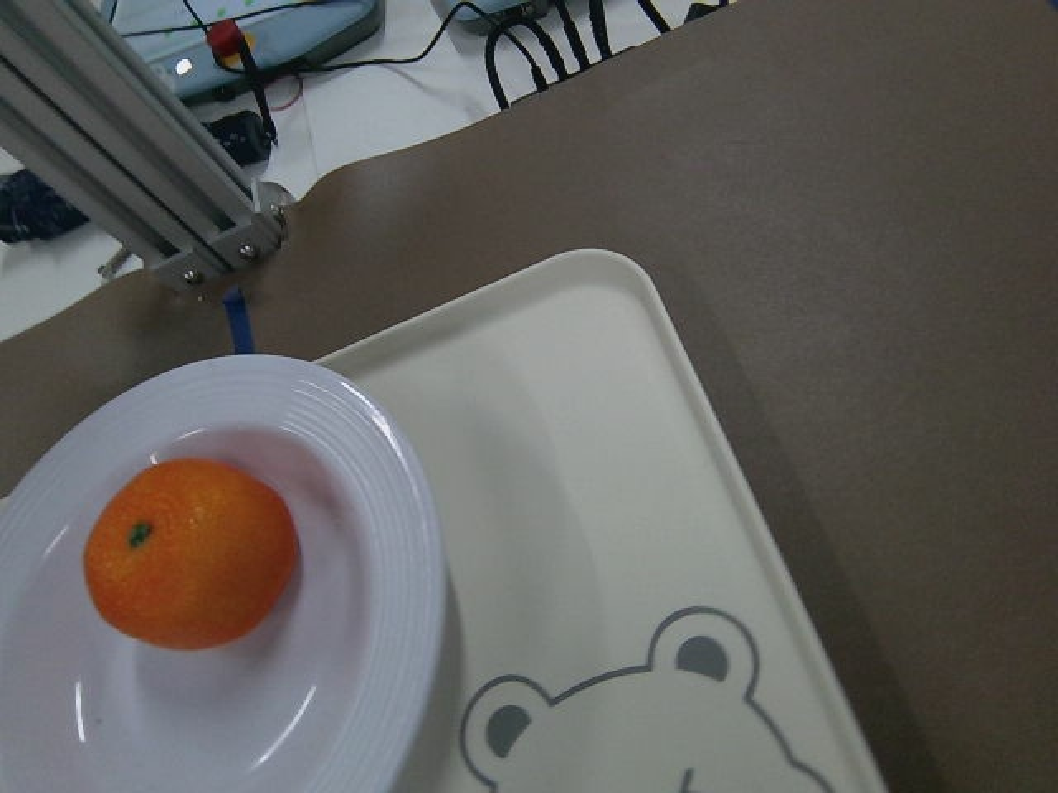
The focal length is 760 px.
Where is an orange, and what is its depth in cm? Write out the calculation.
Pixel: (192, 546)
Edges: (103, 512), (277, 599)
Span in the image = √((277 - 103)² + (599 - 512)²) = 195 px
Real span ≈ 7.3 cm
Depth = focal length × real span / span in the image = 760 × 7.3 / 195 = 28.5 cm
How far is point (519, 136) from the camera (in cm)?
38.2
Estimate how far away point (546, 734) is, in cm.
25.6
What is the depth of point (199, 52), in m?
0.636
